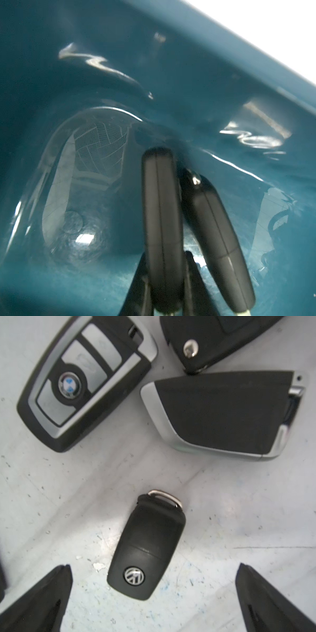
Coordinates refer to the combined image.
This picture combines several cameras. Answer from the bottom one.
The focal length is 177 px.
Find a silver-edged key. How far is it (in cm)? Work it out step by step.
Position in the image: (222, 414)
Edges: (149, 414), (295, 414)
Size in the image = 295 - 149 = 146 px
Real size ≈ 7.1 cm
Distance = focal length · real size / size in the image = 177 · 7.1 / 146 = 8.6 cm
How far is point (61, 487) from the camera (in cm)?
11.8
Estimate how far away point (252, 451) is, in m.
0.09
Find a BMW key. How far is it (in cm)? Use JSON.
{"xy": [85, 384], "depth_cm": 8.6}
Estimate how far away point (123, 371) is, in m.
0.09
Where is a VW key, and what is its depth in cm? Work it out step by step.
Position in the image: (148, 548)
Edges: (125, 595), (169, 494)
Size in the image = √((169 - 125)² + (595 - 494)²) = 110 px
Real size ≈ 6.6 cm
Distance = focal length · real size / size in the image = 177 · 6.6 / 110 = 10.6 cm
